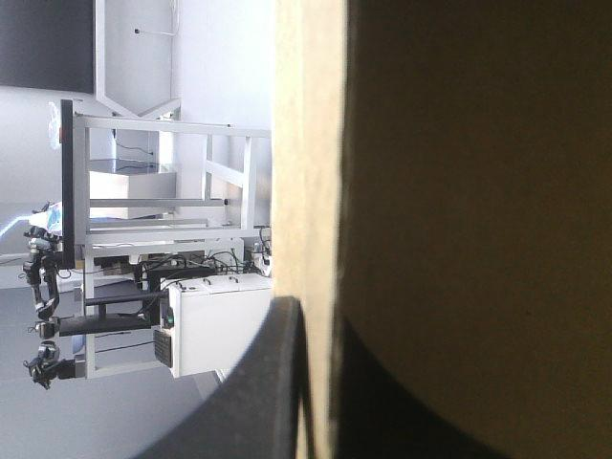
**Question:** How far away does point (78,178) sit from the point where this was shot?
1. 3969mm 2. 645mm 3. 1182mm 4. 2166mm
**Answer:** 4

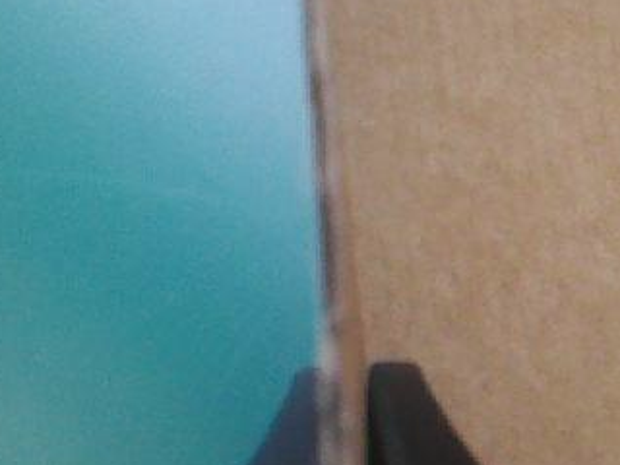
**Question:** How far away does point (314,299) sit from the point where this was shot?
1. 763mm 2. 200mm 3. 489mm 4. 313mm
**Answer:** 4

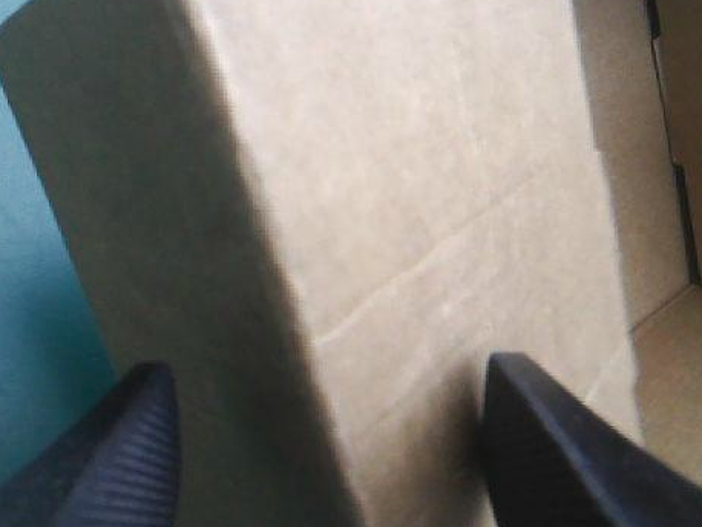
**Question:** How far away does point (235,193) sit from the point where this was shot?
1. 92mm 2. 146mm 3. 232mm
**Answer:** 1

